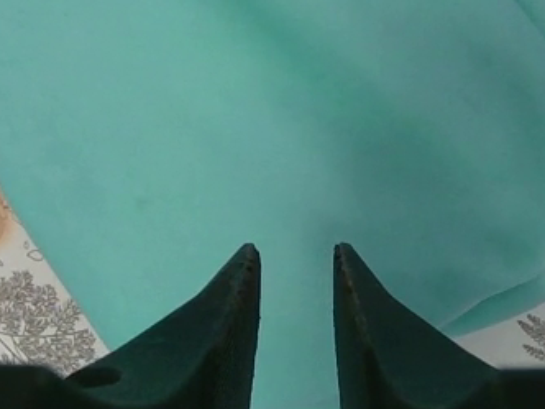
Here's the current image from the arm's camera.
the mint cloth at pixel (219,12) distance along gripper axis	86 mm
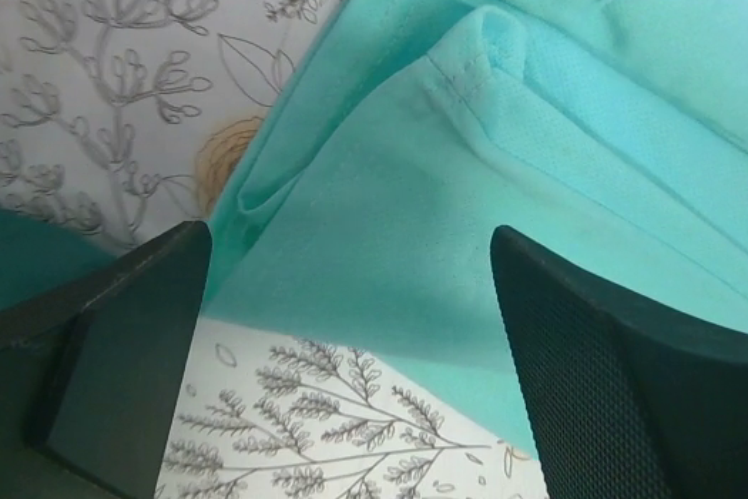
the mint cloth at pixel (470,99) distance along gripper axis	36 mm
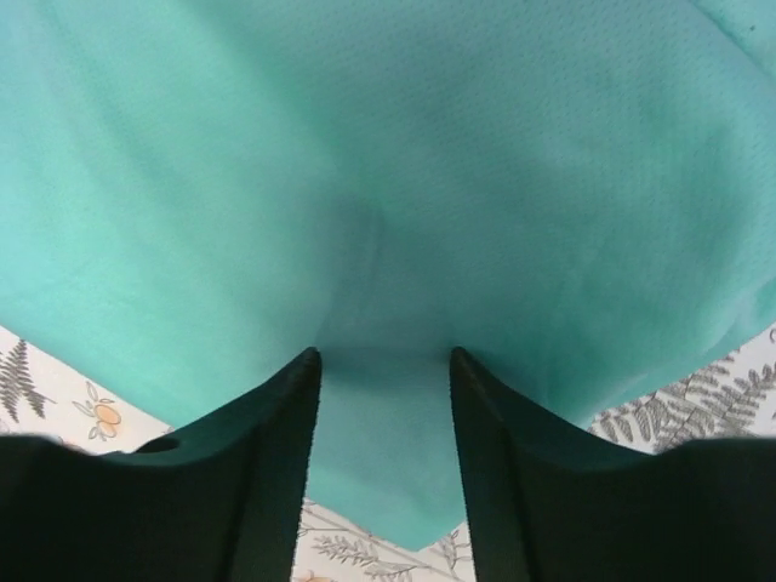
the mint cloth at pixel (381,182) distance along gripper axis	19 mm
